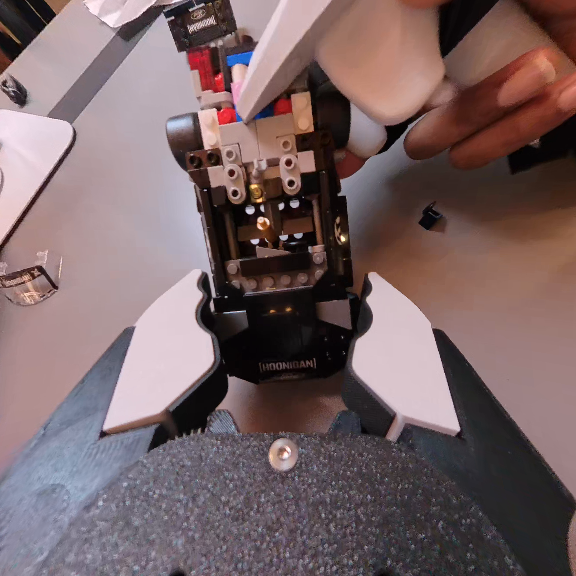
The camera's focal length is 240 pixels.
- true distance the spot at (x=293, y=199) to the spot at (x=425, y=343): 8 centimeters
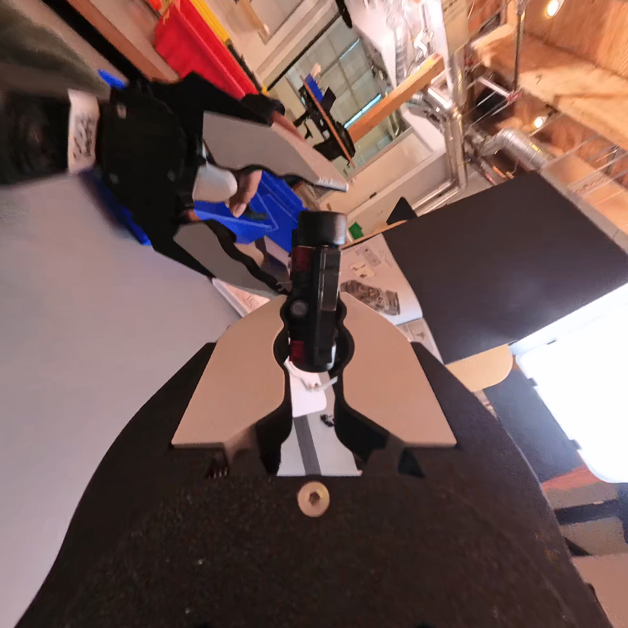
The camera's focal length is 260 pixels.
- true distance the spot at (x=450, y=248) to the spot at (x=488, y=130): 498 centimeters
